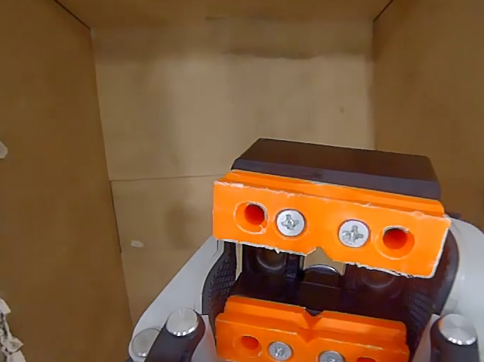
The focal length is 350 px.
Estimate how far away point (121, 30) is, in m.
0.255
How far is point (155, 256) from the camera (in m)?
0.302
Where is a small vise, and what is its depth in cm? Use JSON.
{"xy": [330, 224], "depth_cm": 8.3}
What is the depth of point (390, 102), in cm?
25.2
